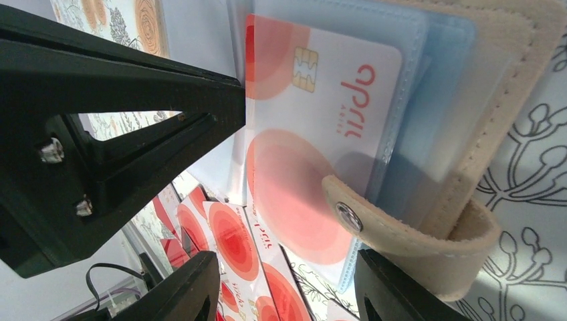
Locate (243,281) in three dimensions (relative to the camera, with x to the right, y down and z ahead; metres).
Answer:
(-0.027, 0.079, 0.190)

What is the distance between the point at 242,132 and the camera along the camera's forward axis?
12.2cm

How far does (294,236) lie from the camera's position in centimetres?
12.0

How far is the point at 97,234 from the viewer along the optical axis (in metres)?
0.09

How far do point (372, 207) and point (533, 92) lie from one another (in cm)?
4.1

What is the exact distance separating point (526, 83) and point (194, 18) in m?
0.12

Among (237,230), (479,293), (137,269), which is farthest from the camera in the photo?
(137,269)

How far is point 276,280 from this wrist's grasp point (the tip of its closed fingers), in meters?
0.07

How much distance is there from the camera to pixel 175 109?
0.09 metres

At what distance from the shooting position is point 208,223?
20.6 cm

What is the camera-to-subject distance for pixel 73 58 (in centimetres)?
7.3

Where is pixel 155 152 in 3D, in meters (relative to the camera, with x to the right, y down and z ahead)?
(-0.047, -0.004, 0.104)

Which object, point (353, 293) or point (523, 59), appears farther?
point (353, 293)

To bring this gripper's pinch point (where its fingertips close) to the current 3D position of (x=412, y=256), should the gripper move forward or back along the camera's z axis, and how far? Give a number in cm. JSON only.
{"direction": "back", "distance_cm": 2.2}

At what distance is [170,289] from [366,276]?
5.3 cm

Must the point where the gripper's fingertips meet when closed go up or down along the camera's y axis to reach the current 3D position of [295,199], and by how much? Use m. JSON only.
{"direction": "up", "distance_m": 0.020}

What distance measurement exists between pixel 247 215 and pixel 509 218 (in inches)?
4.74

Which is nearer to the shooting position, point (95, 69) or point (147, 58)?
point (95, 69)

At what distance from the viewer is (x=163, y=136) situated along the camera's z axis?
11.0cm

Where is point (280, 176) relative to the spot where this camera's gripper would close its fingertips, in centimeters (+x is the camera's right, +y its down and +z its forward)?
(-0.4, -2.9, 1.4)

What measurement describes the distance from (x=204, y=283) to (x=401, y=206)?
2.29 inches

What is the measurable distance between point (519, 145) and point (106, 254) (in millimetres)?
794

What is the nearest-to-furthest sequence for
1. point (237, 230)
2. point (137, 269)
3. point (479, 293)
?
1. point (479, 293)
2. point (237, 230)
3. point (137, 269)

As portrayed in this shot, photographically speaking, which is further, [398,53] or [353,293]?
[353,293]

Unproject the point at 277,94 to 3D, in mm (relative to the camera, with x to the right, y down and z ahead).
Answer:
(-2, -22, 94)

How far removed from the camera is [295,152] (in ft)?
0.32

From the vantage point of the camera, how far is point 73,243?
8.6cm
